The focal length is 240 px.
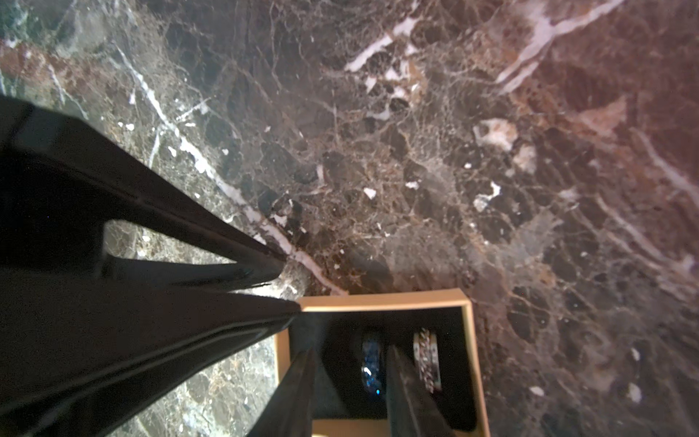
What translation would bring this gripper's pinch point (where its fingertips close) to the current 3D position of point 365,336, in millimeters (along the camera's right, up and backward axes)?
(7, 9, -3)

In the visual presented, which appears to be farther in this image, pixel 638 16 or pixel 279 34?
pixel 279 34

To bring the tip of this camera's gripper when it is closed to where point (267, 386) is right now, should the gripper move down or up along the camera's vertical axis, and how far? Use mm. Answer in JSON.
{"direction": "down", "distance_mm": 29}

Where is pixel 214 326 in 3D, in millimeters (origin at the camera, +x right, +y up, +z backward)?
(-34, -24, -63)

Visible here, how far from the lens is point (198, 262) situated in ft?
0.497

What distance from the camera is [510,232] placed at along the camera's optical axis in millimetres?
101

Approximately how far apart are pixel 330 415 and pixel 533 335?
0.088 metres

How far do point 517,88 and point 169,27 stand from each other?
225 millimetres

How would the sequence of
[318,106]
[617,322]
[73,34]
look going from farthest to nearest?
[73,34], [318,106], [617,322]

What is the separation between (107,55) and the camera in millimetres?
195

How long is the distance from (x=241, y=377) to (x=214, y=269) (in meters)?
0.069

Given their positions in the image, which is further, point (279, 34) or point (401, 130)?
point (279, 34)

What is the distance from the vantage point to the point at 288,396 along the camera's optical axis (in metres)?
0.069

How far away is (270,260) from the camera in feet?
0.342

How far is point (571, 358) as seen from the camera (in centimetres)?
9.2

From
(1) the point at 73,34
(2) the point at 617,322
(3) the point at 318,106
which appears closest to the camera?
(2) the point at 617,322

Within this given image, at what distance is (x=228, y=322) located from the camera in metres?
0.068

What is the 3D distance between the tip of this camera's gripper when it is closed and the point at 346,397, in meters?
0.020

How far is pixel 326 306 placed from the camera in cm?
10.2

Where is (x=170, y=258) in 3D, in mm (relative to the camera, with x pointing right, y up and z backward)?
(-114, -20, -159)

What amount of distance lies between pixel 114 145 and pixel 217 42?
0.416ft

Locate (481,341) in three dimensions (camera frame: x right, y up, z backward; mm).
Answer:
(56, -45, -101)

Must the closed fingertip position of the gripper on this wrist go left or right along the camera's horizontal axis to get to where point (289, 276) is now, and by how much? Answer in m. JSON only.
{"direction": "left", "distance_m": 0.030}

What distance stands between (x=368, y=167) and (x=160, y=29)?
0.188 metres

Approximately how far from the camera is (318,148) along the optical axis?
0.131 meters

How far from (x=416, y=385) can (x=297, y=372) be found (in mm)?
37
